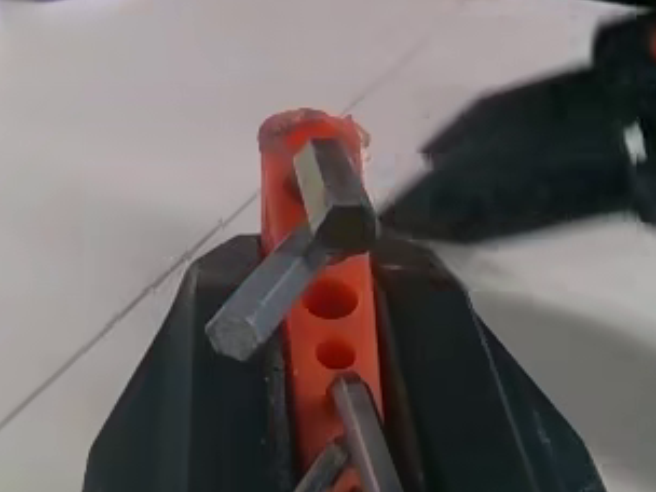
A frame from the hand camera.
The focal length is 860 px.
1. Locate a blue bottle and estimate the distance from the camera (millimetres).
This image doesn't seem to have a blue bottle in it.
2. How far does the surface at (518, 441) lie from the point of view of this shot?
66 mm
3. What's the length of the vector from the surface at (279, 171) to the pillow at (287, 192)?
I can't tell, because I don't see any pillow.
